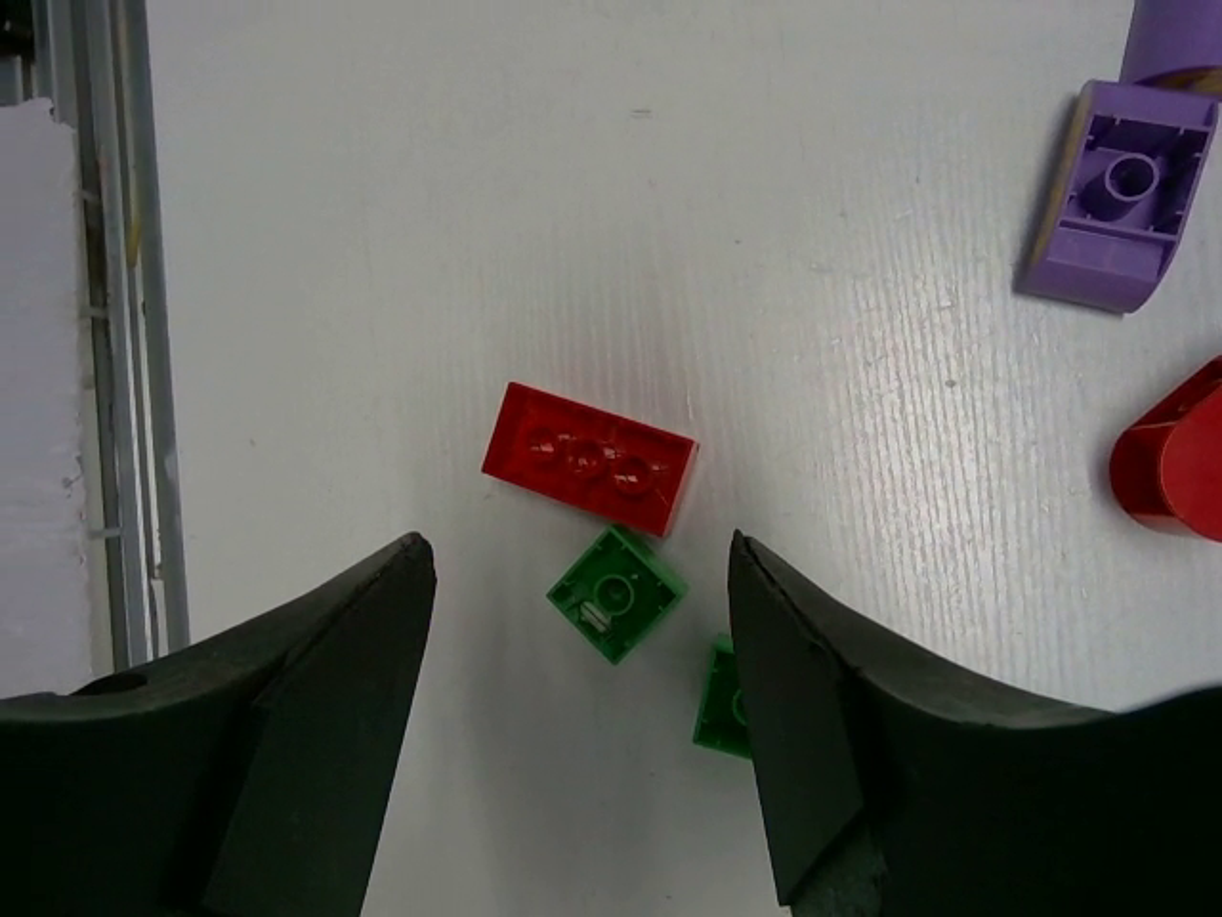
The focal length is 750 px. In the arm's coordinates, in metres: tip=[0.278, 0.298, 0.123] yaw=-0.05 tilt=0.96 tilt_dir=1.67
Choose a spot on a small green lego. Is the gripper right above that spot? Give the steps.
Small green lego: at (617, 591)
Where the gripper would land: (648, 537)
Error right in the picture ≈ -0.010 m
Error up in the picture ≈ -0.018 m
Picture right, in the arm's axes = (cos(yaw), sin(yaw)) = (cos(-0.05), sin(-0.05)) = (0.999, -0.050)
Picture up, in the arm's axes = (-sin(yaw), cos(yaw)) = (0.050, 0.999)
Move = error right × picture right + error up × picture up = -0.010 × (0.999, -0.050) + (-0.018) × (0.050, 0.999) = (-0.011, -0.017) m
Target = tip + move = (0.278, 0.298) + (-0.011, -0.017) = (0.267, 0.281) m
Length of the move = √((-0.011)² + (-0.017)²) = 0.02025 m
Lined up (within 0.02 m)? 0.02025 ≥ 0.02, so no
